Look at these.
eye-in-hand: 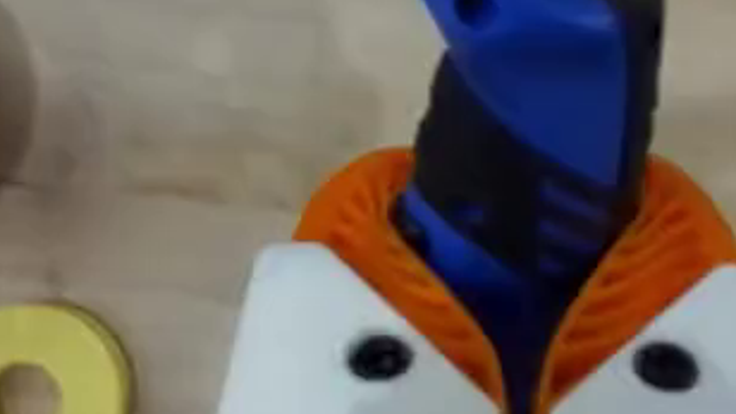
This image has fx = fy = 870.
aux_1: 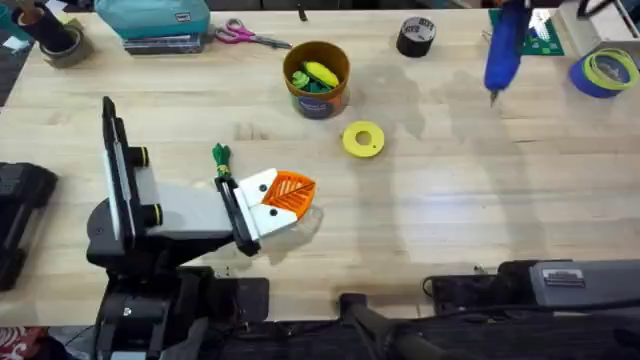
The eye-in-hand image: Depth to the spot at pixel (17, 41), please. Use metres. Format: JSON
{"estimate_m": 0.451}

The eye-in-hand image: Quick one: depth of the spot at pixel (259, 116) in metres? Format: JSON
{"estimate_m": 0.441}

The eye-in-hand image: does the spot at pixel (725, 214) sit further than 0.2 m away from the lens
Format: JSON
{"estimate": true}

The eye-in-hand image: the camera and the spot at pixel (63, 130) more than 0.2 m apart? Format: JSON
{"estimate": true}

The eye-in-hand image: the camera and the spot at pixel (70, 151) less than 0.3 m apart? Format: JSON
{"estimate": false}

